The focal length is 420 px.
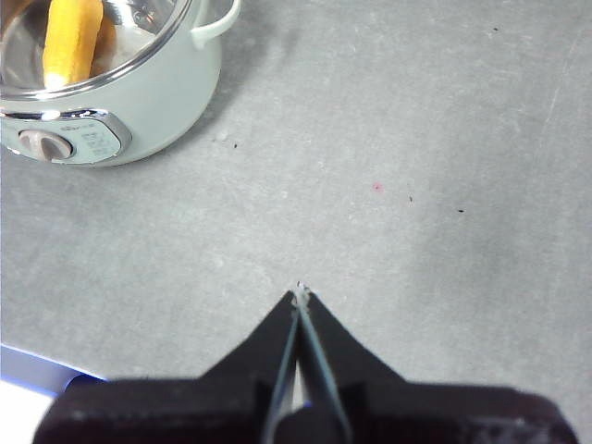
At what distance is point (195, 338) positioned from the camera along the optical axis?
0.39 m

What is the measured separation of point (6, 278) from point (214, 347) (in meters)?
0.21

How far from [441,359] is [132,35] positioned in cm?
47.1

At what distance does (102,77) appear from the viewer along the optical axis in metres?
0.32

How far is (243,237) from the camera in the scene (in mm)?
423

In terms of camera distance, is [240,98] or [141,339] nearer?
[141,339]

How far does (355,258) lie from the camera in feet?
1.38

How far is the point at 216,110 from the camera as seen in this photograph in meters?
0.47

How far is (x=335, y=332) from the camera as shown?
0.10 meters

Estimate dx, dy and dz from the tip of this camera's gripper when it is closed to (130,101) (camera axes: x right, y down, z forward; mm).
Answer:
(-142, -127, 219)

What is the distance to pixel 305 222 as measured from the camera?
43.0 cm

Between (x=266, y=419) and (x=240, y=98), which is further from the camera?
(x=240, y=98)

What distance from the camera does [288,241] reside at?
16.66 inches

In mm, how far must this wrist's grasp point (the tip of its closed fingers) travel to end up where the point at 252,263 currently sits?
297

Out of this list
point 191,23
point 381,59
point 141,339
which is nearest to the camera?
point 191,23

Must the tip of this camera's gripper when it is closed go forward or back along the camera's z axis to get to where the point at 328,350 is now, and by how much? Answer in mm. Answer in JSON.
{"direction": "back", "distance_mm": 33}

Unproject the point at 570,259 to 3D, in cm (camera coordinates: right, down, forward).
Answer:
(27.1, 3.9, 42.6)

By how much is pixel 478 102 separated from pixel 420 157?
10.1cm

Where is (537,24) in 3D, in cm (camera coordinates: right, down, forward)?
(28.9, -24.2, 51.4)

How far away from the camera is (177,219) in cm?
42.6

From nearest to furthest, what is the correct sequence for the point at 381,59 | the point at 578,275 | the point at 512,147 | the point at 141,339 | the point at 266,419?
1. the point at 266,419
2. the point at 141,339
3. the point at 578,275
4. the point at 512,147
5. the point at 381,59

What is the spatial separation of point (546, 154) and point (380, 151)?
18.2 cm

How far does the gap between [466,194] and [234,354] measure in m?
0.41

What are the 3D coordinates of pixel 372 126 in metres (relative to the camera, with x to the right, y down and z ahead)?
(0.077, -0.106, 0.466)

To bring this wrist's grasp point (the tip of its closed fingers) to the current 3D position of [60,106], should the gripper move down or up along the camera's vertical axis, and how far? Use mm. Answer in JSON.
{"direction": "up", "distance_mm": 116}

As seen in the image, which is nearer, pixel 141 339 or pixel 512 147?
pixel 141 339

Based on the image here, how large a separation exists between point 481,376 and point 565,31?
0.43m
